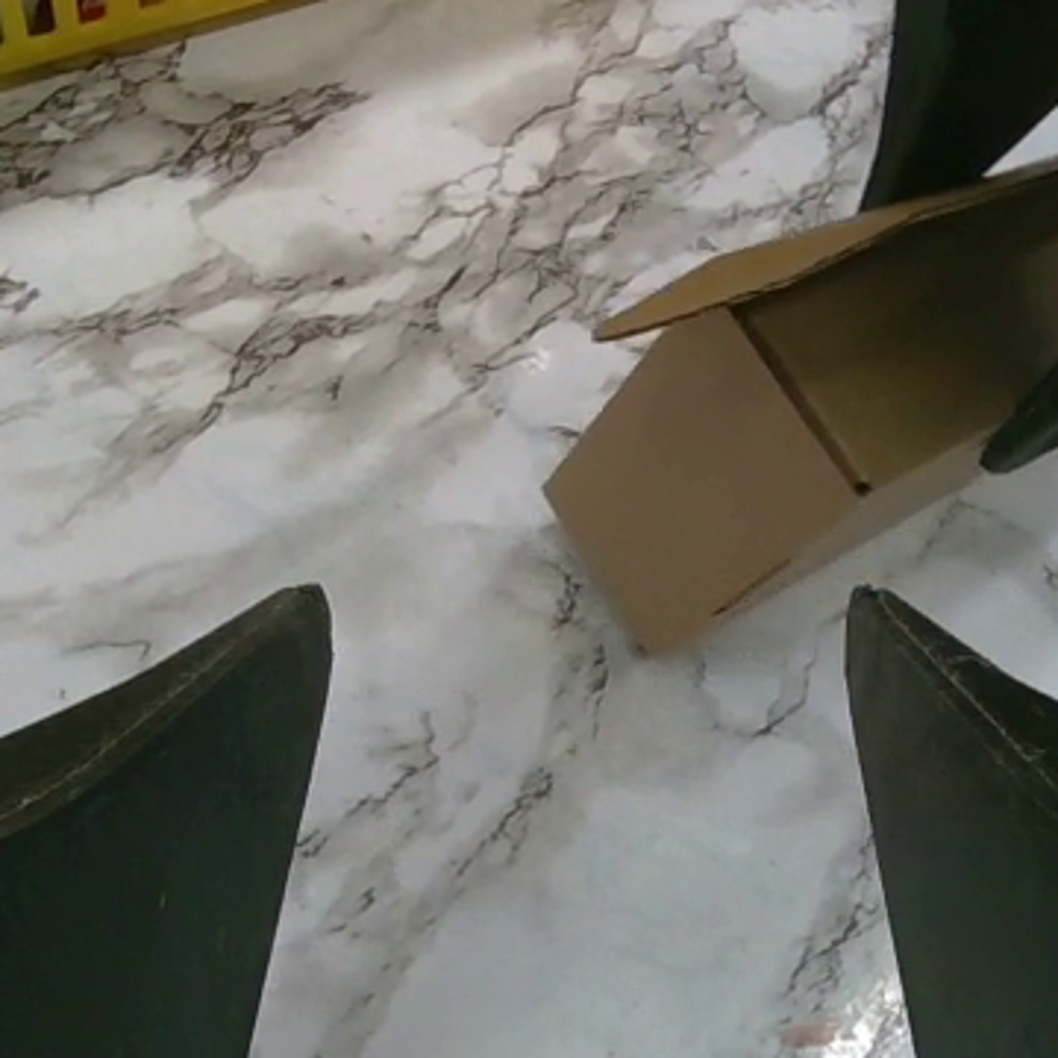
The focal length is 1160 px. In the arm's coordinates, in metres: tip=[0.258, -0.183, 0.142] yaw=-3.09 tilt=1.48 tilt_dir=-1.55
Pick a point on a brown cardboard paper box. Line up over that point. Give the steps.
Brown cardboard paper box: pixel (833, 371)
Where the gripper would land: (456, 876)
Error right in the picture ≈ 0.050 m
Error up in the picture ≈ 0.066 m
Picture right, in the arm's axes = (cos(yaw), sin(yaw)) = (cos(-3.09), sin(-3.09)) = (-0.999, -0.052)
Picture up, in the arm's axes = (-sin(yaw), cos(yaw)) = (0.052, -0.999)
Move = error right · picture right + error up · picture up = 0.050 · (-0.999, -0.052) + 0.066 · (0.052, -0.999) = (-0.047, -0.069) m
New position = tip + move = (0.258, -0.183) + (-0.047, -0.069) = (0.211, -0.252) m
Length of the move = √((-0.047)² + (-0.069)²) = 0.083 m
Lined up before the move (within 0.02 m)? 0.083 ≥ 0.02, so no
